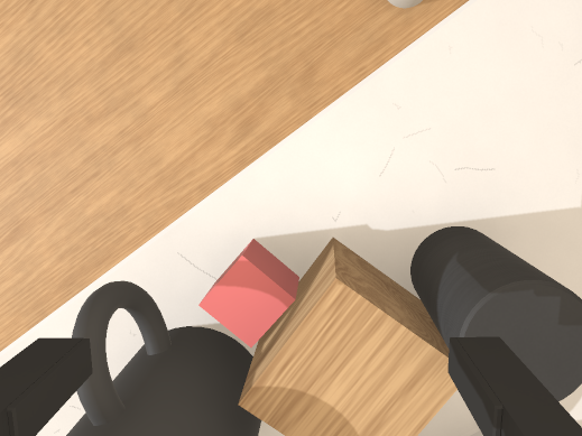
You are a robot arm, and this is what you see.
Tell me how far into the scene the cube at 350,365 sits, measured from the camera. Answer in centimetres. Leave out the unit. 14.4
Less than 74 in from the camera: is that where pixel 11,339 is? yep
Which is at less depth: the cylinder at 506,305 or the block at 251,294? cylinder
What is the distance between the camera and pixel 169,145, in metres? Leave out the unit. 0.859
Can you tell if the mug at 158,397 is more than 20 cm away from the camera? nope
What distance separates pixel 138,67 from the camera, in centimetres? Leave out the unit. 83.5
